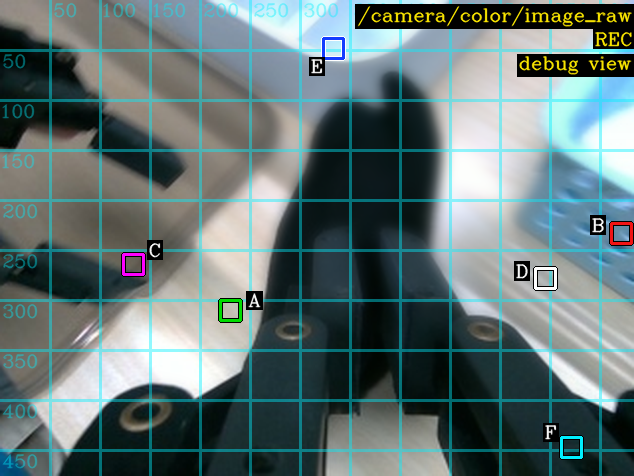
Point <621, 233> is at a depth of 0.17 m.
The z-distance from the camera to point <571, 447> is 0.05 m.
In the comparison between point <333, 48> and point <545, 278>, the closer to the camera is point <545, 278>.
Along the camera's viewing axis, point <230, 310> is 0.24 m out.
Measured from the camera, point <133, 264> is 0.25 m away.
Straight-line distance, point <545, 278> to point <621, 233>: 0.05 m.
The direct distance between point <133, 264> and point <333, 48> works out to 0.17 m.
